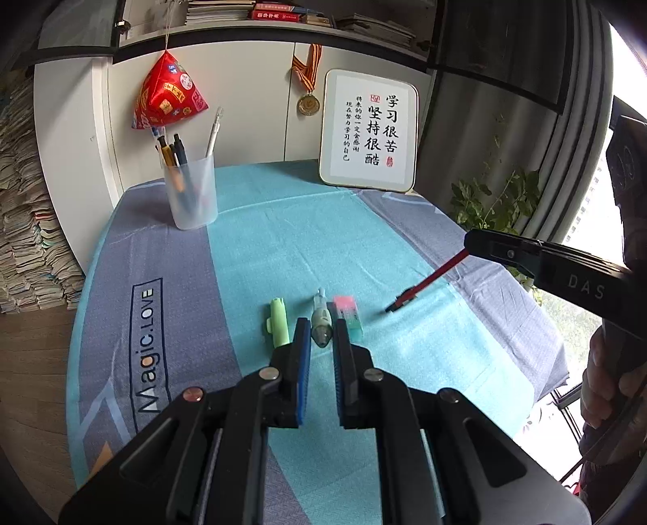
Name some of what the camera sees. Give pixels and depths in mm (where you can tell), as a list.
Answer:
- pink-and-teal eraser (349, 315)
- green highlighter (278, 321): 202 mm
- tablecloth (283, 234): 311 mm
- translucent pen cup (190, 190): 266 mm
- framed calligraphy board (370, 129): 412 mm
- knife (429, 281)

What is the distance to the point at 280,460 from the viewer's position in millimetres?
127

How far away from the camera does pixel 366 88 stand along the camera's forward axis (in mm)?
384

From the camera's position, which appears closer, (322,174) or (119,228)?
(119,228)

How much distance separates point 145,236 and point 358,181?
0.366 m

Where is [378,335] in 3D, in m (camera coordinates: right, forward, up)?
(0.049, 0.216, -0.066)

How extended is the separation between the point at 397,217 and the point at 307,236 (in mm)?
161

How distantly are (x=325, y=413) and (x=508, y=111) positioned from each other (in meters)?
0.889

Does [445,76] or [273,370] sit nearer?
[273,370]

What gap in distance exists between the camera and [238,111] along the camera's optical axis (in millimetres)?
552

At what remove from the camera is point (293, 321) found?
217mm

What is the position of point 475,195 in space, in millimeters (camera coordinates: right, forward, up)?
(422, 586, 191)

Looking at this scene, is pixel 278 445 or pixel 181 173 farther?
pixel 181 173

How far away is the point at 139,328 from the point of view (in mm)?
180

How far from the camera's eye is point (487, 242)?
5.27 inches

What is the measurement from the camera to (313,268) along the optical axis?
27.3 centimetres

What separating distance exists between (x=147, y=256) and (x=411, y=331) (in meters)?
0.310

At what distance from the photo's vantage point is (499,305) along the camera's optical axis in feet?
0.865
